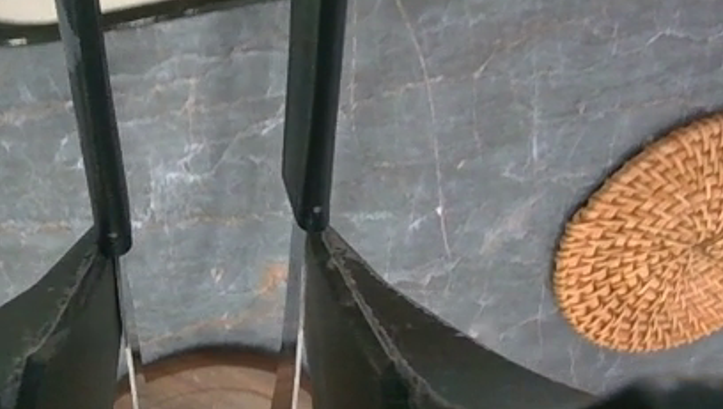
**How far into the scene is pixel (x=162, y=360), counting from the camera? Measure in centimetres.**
approximately 24.9cm

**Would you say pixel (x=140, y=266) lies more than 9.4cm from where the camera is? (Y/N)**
Y

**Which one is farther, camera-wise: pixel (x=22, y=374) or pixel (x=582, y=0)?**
pixel (x=582, y=0)

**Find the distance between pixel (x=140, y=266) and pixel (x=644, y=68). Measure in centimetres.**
approximately 16.3cm

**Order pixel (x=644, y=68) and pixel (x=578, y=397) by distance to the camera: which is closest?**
pixel (x=578, y=397)

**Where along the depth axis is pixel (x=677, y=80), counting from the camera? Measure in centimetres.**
approximately 25.2cm

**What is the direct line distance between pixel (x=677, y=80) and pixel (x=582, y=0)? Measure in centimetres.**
approximately 4.7cm

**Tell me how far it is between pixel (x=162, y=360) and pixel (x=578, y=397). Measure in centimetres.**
approximately 19.5cm

